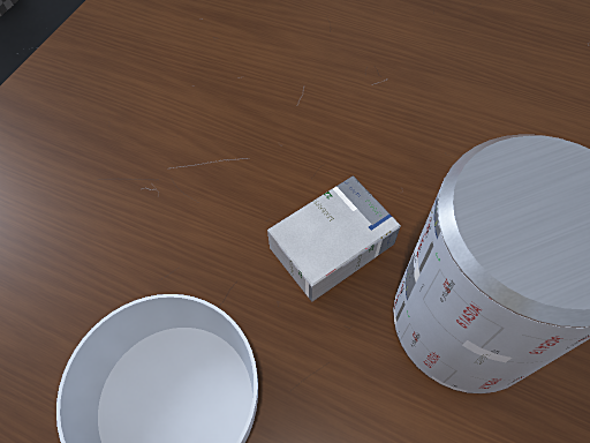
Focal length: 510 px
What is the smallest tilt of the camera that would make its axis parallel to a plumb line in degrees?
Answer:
30
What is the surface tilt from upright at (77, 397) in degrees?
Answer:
6
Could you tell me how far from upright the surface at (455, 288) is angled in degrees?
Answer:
0
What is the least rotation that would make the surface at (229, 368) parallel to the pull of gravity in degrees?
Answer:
90
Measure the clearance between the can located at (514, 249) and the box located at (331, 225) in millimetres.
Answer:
18
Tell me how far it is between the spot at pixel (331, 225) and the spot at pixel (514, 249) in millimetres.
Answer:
117
